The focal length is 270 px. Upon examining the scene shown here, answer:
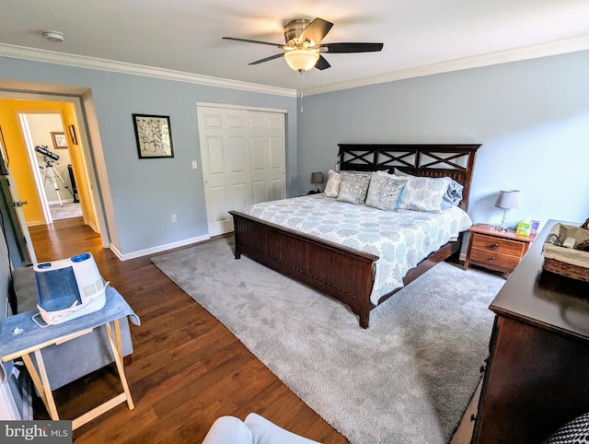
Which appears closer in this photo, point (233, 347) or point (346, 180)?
point (233, 347)

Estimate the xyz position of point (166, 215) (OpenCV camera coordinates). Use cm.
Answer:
(-188, -10, 402)

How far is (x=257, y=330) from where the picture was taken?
7.54 ft

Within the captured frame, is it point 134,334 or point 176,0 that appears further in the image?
point 134,334

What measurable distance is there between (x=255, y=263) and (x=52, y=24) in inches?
114

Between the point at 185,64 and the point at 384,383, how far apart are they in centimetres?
384

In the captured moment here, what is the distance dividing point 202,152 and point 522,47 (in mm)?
4089

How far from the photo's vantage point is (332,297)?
2.62 m

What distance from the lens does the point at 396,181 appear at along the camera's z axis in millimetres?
3322

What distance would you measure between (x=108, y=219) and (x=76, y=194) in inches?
191

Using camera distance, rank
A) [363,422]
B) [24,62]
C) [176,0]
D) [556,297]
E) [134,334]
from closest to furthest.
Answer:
[556,297]
[363,422]
[176,0]
[134,334]
[24,62]

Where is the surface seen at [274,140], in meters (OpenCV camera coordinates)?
(-0.38, -1.55, 5.21)

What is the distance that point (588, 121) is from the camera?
262 centimetres

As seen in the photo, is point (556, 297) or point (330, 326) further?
point (330, 326)

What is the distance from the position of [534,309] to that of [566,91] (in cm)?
295

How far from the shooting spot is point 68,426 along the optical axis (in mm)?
1257

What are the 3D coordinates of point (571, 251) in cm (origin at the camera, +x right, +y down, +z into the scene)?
(115, 12, 113)

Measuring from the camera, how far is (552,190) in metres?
2.88

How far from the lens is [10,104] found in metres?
5.00

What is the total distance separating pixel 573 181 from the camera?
275 cm

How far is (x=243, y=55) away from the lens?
10.0 ft

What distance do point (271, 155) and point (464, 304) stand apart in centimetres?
390

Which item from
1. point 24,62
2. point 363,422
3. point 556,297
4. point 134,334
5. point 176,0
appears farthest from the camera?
point 24,62
